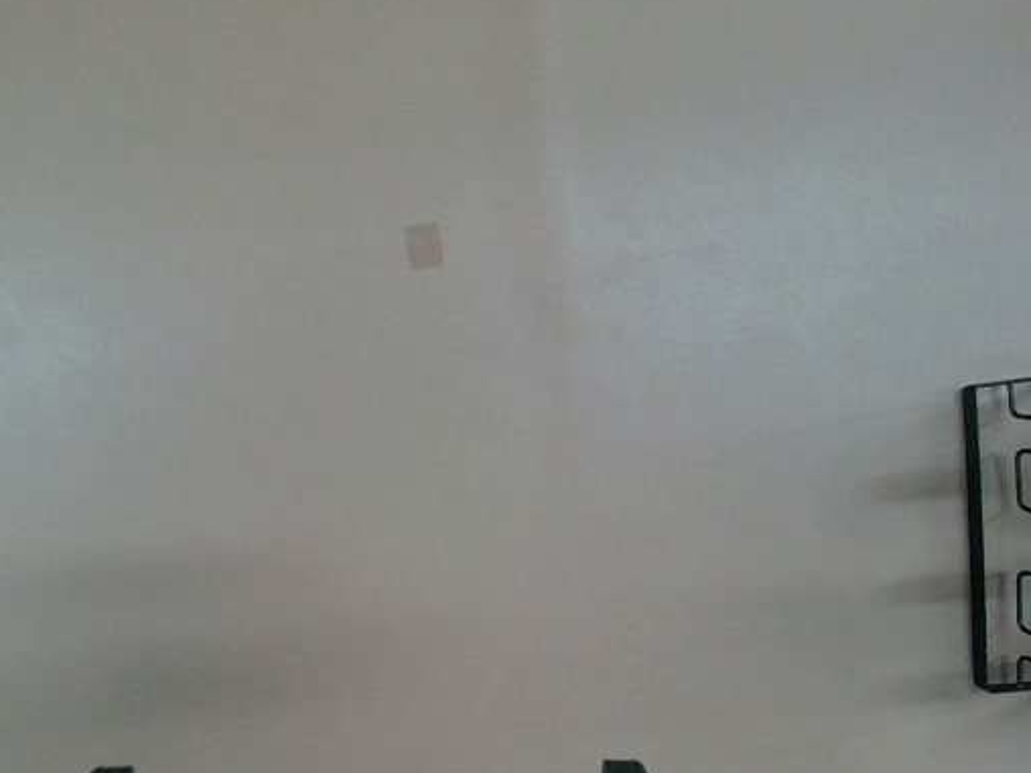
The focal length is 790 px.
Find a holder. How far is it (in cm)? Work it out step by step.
Pixel: (1017, 534)
Endpoints: (1013, 380), (1013, 690)
Size in pixels = 690 - 380 = 310 px
Actual size ~ 22.6 cm
Depth = focal length * actual size / size in pixels = 790 * 22.6 / 310 = 57.6 cm
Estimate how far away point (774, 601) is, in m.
0.57
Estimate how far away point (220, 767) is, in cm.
59.2
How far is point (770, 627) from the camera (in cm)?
57.4
